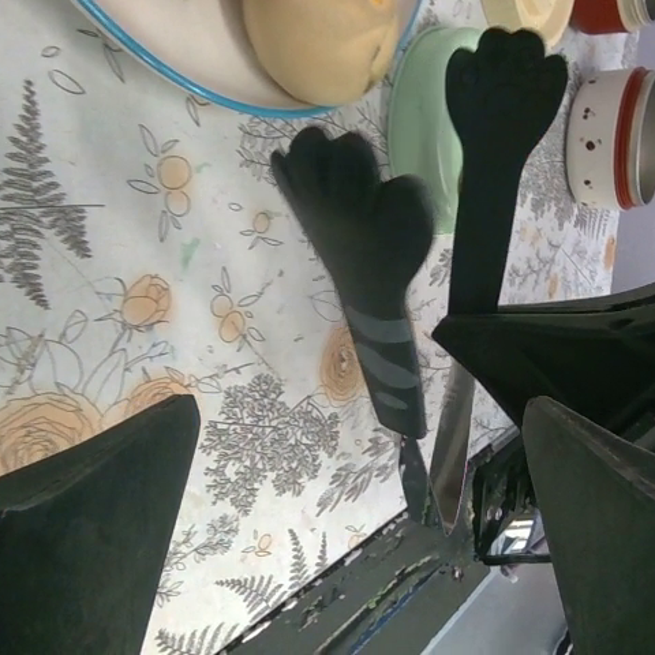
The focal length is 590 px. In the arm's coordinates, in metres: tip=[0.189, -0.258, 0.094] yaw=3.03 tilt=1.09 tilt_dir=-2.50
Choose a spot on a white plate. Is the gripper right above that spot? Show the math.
White plate: pixel (184, 34)
Where the gripper would land: (152, 354)
Gap right in the image ≈ 0.011 m
Gap up in the image ≈ 0.101 m
Image right, in the arm's axes = (cos(yaw), sin(yaw)) = (cos(3.03), sin(3.03)) = (-0.994, 0.111)
Image up, in the arm's axes = (-sin(yaw), cos(yaw)) = (-0.111, -0.994)
Move = gap right * image right + gap up * image up = 0.011 * (-0.994, 0.111) + 0.101 * (-0.111, -0.994) = (-0.022, -0.099) m
Goal = tip + move = (0.189, -0.258) + (-0.022, -0.099) = (0.167, -0.357) m
Distance to move = sqrt((-0.022)^2 + (-0.099)^2) = 0.101 m
Lined up (within 0.02 m)? 0.101 >= 0.02, so no
